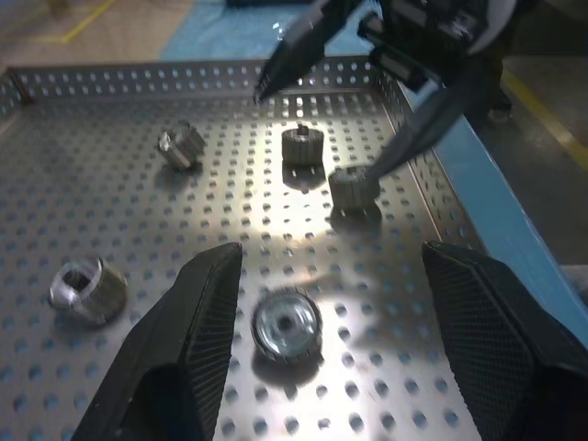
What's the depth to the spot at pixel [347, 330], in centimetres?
I'd estimate 19.3 centimetres.
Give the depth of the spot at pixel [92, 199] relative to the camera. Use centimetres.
Maybe 28.0 centimetres.
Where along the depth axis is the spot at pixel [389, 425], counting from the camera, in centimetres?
About 15.9 centimetres.
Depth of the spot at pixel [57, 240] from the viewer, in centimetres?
Around 25.1 centimetres.
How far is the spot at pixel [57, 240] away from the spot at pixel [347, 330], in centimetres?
About 20.9 centimetres.
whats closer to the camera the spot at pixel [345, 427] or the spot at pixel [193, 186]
The spot at pixel [345, 427], by the look of it.
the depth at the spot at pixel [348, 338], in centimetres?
That's 19.0 centimetres.
